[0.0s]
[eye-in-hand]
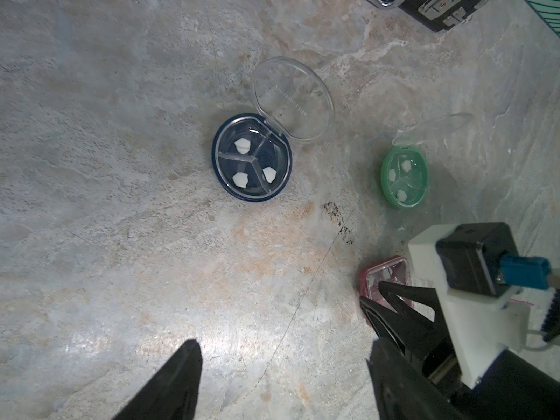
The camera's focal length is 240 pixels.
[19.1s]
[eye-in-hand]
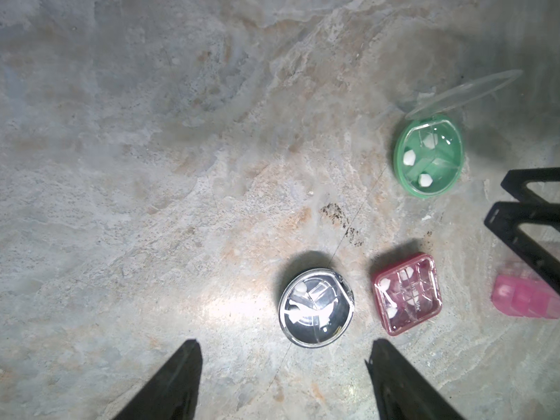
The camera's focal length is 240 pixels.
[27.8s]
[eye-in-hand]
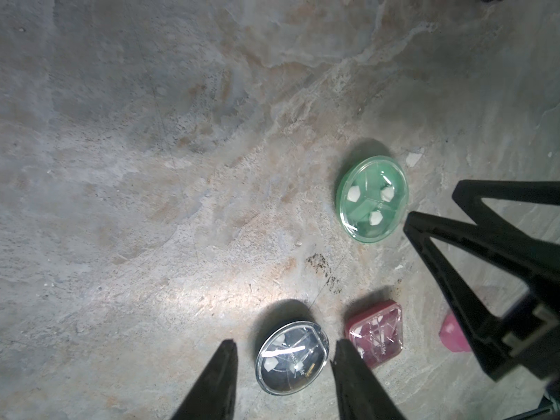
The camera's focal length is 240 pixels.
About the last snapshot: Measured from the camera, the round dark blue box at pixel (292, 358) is 23.0 cm away.
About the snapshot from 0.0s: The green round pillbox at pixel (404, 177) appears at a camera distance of 29.6 cm.
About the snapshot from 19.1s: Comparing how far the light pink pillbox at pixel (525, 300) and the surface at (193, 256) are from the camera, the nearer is the surface at (193, 256).
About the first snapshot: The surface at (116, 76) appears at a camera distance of 19.3 cm.
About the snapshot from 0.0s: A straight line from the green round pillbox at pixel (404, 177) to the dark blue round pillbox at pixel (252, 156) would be 19.8 cm long.
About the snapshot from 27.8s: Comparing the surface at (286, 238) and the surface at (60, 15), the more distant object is the surface at (286, 238).
